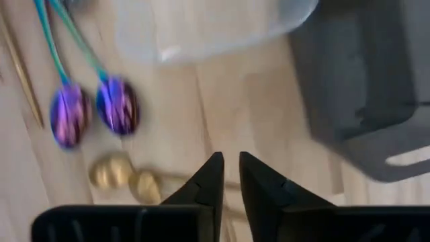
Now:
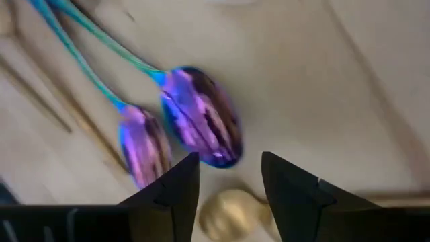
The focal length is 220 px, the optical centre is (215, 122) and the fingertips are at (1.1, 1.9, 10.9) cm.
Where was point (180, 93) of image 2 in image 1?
[114, 91]
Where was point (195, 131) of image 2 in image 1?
[115, 113]
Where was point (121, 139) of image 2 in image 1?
[55, 101]
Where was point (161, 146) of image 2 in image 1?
[85, 113]
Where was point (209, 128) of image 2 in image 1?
[123, 113]
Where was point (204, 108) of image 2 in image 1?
[124, 102]
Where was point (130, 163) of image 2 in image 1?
[57, 120]
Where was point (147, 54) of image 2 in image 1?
[101, 58]
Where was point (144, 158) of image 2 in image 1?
[71, 119]
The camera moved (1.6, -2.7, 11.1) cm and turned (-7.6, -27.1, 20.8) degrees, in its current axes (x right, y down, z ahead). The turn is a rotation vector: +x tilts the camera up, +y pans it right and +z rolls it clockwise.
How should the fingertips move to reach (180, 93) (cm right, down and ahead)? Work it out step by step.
Match in image 1: (114, 91)
Lens distortion: small
Corrected for the turn = (114, 91) rotated by (7.6, 27.1, -20.8) degrees = (213, 83)
Parallax in x = 213 - 180 = 33 px
Pixels from centre = 213 - 215 = -2 px
Depth = (focal length * move right - pixels from centre * move ahead) / parallax = (220 * 1.6 - (-2) * 11.1) / 33 = (352 - (-22.2)) / 33 = 374.2 / 33 = 11.3 cm
Right of the camera = (x - centre x) * depth / focal length = (180 - 215) * 11.3 / 220 = -1.8 cm
Down from the camera = (y - centre y) * depth / focal length = (93 - 122) * 11.3 / 220 = -1.5 cm
From the fingertips = (right, down, depth) - fingertips = (-1.8, -1.5, 11.3) - (1.1, 1.9, 10.9) = (-2.9, -3.4, 0.4) cm
Between the fingers? no
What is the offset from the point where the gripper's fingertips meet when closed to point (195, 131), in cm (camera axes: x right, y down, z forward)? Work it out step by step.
Match in image 1: (115, 113)
Lens distortion: small
Corrected for the turn = (115, 113) rotated by (7.6, 27.1, -20.8) degrees = (221, 101)
Parallax in y = 101 - 131 = -30 px
Pixels from centre = 101 - 122 = -21 px
Depth = (focal length * move down - pixels from centre * move ahead) / parallax = (220 * (-2.7) - (-21) * 11.1) / (-30) = (-594 - (-233.1)) / (-30) = -360.9 / (-30) = 12.0 cm
Right of the camera = (x - centre x) * depth / focal length = (195 - 215) * 12.0 / 220 = -1.1 cm
Down from the camera = (y - centre y) * depth / focal length = (131 - 122) * 12.0 / 220 = 0.5 cm
From the fingertips = (right, down, depth) - fingertips = (-1.1, 0.5, 12.0) - (1.1, 1.9, 10.9) = (-2.2, -1.4, 1.1) cm
Between the fingers? maybe
